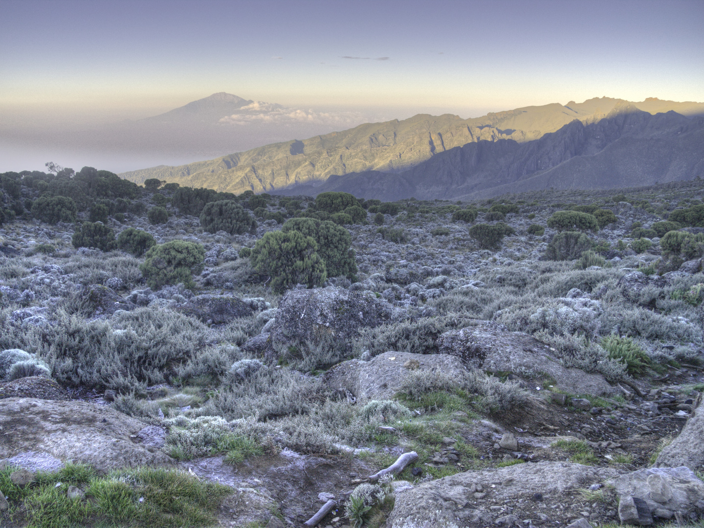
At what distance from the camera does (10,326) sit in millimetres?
6215

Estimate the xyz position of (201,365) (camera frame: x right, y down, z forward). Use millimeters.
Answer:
(-2722, 1834, 6432)

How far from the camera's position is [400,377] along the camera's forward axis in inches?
212

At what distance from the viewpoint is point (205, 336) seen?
7.80 metres

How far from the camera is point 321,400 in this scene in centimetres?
515

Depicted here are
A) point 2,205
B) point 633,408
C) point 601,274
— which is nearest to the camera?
point 633,408

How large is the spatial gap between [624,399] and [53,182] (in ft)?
135

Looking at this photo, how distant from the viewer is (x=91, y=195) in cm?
3196

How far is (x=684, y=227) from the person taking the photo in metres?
25.3

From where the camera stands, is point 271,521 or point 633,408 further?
point 633,408

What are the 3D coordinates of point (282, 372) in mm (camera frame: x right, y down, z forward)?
(-1221, 1892, 6321)

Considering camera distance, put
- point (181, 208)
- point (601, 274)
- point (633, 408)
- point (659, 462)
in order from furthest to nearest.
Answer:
point (181, 208) > point (601, 274) > point (633, 408) > point (659, 462)

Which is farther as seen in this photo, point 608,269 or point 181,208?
point 181,208

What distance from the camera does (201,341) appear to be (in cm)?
758

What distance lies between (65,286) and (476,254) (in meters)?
19.1

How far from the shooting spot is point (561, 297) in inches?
418

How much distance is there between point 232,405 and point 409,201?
2317 inches

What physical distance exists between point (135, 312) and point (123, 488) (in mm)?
7397

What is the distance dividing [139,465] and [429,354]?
4.69 metres

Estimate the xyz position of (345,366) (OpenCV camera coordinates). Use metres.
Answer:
(-0.13, 1.73, 6.18)

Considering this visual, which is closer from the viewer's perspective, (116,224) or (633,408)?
(633,408)

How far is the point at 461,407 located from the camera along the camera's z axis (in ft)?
15.3

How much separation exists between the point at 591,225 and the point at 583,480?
1068 inches
